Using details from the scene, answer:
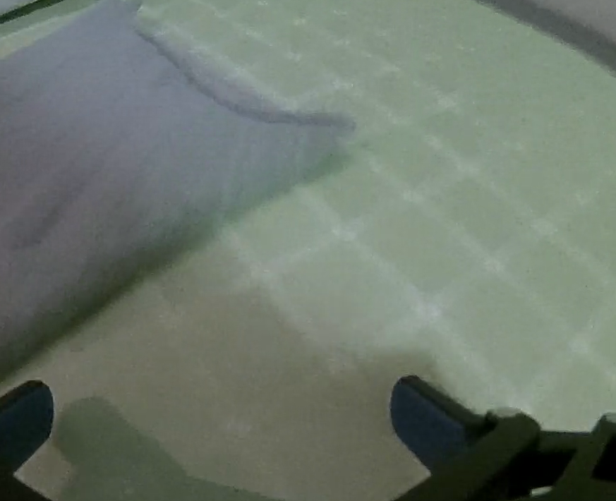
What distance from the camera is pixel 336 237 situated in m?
0.199

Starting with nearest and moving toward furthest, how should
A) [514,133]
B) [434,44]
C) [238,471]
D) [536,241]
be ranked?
[238,471], [536,241], [514,133], [434,44]

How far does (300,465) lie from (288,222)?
9.6cm

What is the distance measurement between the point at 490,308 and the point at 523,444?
0.343 ft

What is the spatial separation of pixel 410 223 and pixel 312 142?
6.2 cm

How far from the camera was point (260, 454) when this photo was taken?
14.1cm

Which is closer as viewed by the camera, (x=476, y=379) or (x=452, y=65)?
(x=476, y=379)

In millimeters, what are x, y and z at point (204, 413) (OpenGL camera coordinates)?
(-30, -49, -149)

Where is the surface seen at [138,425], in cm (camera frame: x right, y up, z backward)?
(-4.9, -5.3, -14.5)

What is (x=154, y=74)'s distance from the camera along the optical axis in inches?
10.93

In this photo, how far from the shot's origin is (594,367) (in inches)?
6.37

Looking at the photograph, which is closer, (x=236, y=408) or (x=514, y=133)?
(x=236, y=408)

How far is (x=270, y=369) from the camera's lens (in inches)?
6.33

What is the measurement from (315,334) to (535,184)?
0.129 metres

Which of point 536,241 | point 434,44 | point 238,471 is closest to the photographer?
point 238,471

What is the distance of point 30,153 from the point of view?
230 millimetres

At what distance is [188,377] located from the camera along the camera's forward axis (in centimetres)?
15.8

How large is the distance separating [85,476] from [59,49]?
28.1 cm

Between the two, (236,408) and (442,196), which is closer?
(236,408)

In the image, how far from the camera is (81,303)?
0.177 meters

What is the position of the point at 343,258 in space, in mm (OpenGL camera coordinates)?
(13, -3, -193)

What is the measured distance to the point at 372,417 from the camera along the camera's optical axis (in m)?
0.150

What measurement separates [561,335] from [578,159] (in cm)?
11.0
